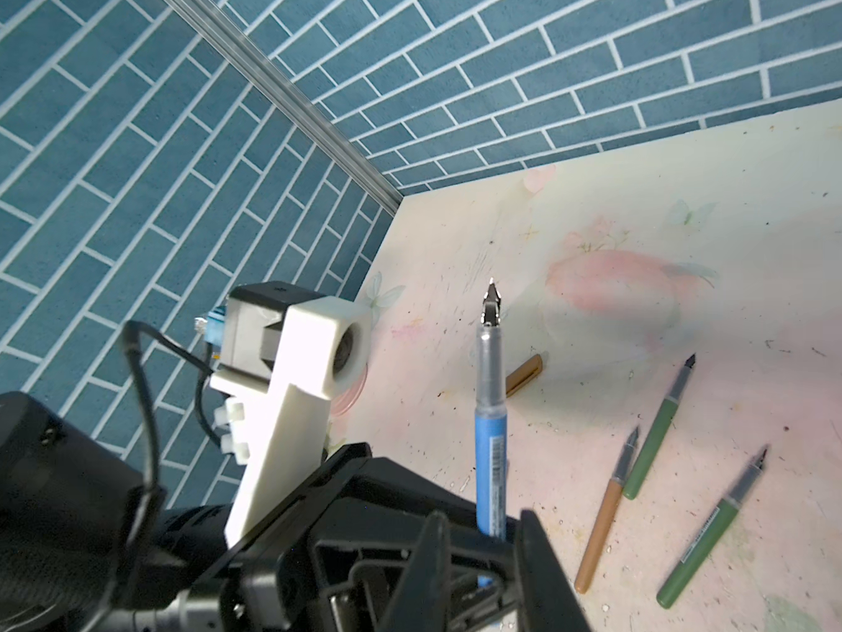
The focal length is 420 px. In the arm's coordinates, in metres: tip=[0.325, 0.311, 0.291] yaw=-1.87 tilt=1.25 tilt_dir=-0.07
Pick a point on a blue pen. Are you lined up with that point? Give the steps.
Blue pen: at (484, 452)
Spot straight below the gripper: (718, 626)
Offset right in the picture ≈ -0.018 m
Offset up in the picture ≈ 0.030 m
Picture right, in the arm's axes = (cos(yaw), sin(yaw)) = (cos(-1.87), sin(-1.87)) = (-0.295, -0.956)
Picture up, in the arm's axes = (-sin(yaw), cos(yaw)) = (0.956, -0.295)
Move = offset right × picture right + offset up × picture up = -0.018 × (-0.295, -0.956) + 0.030 × (0.956, -0.295) = (0.034, 0.008) m
Goal = tip + move = (0.325, 0.311) + (0.034, 0.008) = (0.359, 0.319) m
Distance to move = √(0.034² + 0.008²) = 0.035 m
Lined up (within 0.02 m)? 0.035 ≥ 0.02, so no
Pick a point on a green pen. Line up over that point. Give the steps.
Green pen: at (732, 501)
Spot straight below the gripper: (718, 626)
Offset right in the picture ≈ 0.033 m
Offset up in the picture ≈ 0.063 m
Picture right, in the arm's axes = (cos(yaw), sin(yaw)) = (cos(-1.87), sin(-1.87)) = (-0.295, -0.956)
Picture up, in the arm's axes = (-sin(yaw), cos(yaw)) = (0.956, -0.295)
Move = offset right × picture right + offset up × picture up = 0.033 × (-0.295, -0.956) + 0.063 × (0.956, -0.295) = (0.050, -0.050) m
Goal = tip + move = (0.325, 0.311) + (0.050, -0.050) = (0.375, 0.261) m
Distance to move = √(0.050² + (-0.050)²) = 0.071 m
Lined up before moving (within 0.02 m)? 0.071 ≥ 0.02, so no
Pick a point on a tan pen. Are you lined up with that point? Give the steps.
Tan pen: at (611, 496)
Spot straight below the gripper: (718, 626)
Offset right in the picture ≈ -0.048 m
Offset up in the picture ≈ 0.078 m
Picture right, in the arm's axes = (cos(yaw), sin(yaw)) = (cos(-1.87), sin(-1.87)) = (-0.295, -0.956)
Picture up, in the arm's axes = (-sin(yaw), cos(yaw)) = (0.956, -0.295)
Move = offset right × picture right + offset up × picture up = -0.048 × (-0.295, -0.956) + 0.078 × (0.956, -0.295) = (0.089, 0.023) m
Goal = tip + move = (0.325, 0.311) + (0.089, 0.023) = (0.414, 0.334) m
Distance to move = √(0.089² + 0.023²) = 0.092 m
Lined up (within 0.02 m)? 0.092 ≥ 0.02, so no
